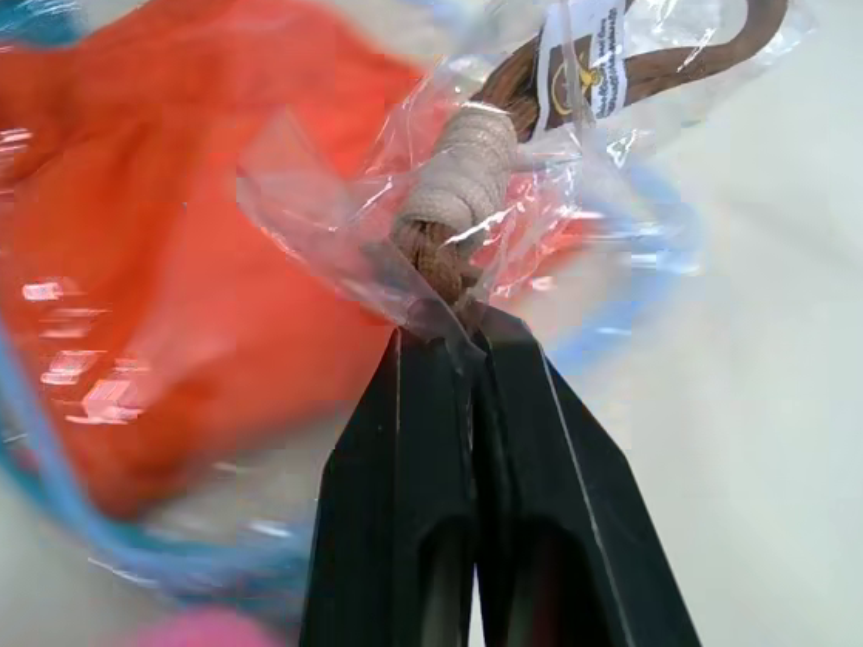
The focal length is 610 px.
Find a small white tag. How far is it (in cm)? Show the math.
Position in the image: (596, 13)
Edges: (539, 57), (622, 57)
Apparent size = 622 − 539 = 83 px
Real size ≈ 1.5 cm
Depth = focal length × real size ÷ apparent size = 610 × 1.5 ÷ 83 = 11.0 cm
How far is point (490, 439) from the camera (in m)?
0.066
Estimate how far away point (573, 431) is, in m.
0.066
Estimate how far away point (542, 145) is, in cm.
10.9
